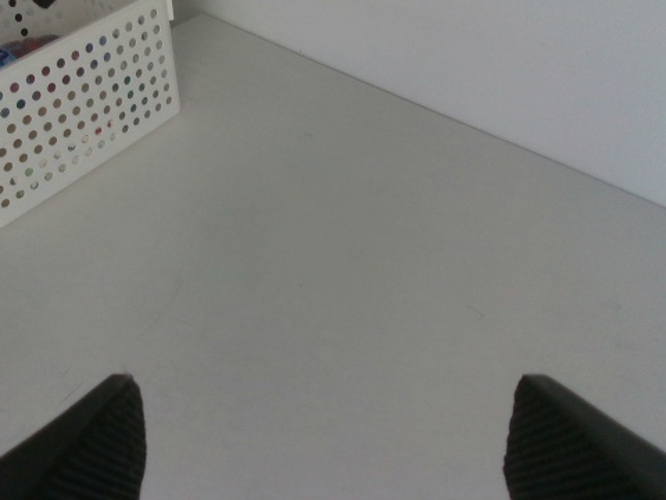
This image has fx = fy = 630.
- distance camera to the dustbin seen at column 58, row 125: 55.5 cm
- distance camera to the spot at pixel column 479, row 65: 62.8 cm
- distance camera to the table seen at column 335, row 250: 55.5 cm
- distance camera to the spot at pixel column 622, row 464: 8.6 cm
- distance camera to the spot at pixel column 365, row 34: 69.7 cm
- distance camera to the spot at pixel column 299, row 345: 48.5 cm
